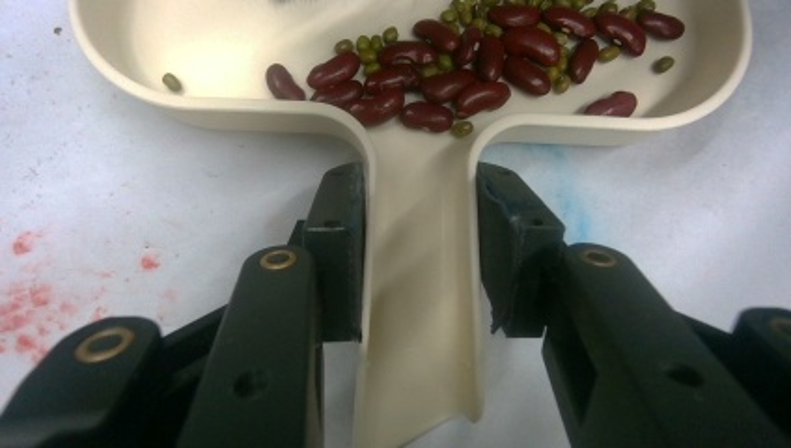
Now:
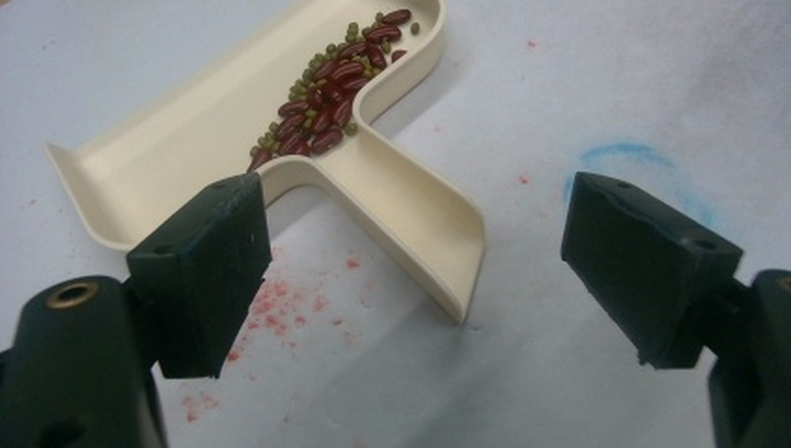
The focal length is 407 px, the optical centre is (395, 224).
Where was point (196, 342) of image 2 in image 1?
on the gripper
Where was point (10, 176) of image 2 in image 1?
out of view
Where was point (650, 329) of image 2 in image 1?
on the gripper
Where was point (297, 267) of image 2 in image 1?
[67, 264]
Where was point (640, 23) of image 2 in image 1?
out of view
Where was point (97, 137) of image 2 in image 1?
out of view
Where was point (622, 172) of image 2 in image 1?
[506, 159]
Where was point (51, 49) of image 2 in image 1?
out of view
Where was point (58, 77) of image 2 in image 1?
out of view
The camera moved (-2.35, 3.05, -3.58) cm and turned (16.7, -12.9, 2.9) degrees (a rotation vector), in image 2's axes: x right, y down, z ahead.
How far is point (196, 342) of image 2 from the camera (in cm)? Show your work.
In image 1: it moves with the camera, so can't triangulate
Depth: about 7.0 cm
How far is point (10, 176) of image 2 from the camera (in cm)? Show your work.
In image 1: out of view, so can't triangulate
Depth: about 20.0 cm
